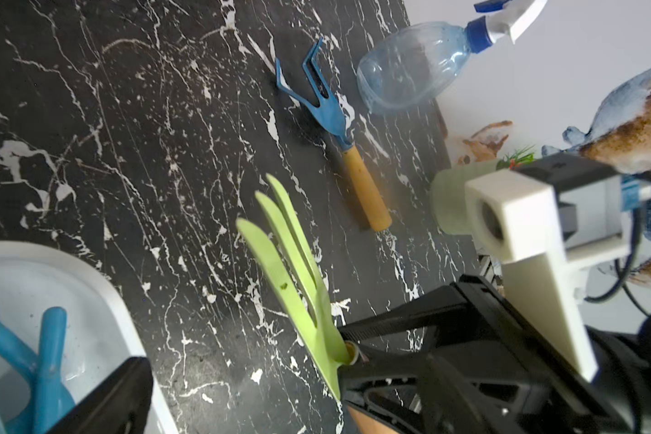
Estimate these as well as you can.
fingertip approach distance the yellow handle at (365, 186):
24.4 centimetres
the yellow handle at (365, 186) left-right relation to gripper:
right
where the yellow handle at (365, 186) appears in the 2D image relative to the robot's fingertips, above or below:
above
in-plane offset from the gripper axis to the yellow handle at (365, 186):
right by 8.5 centimetres, down by 5.1 centimetres
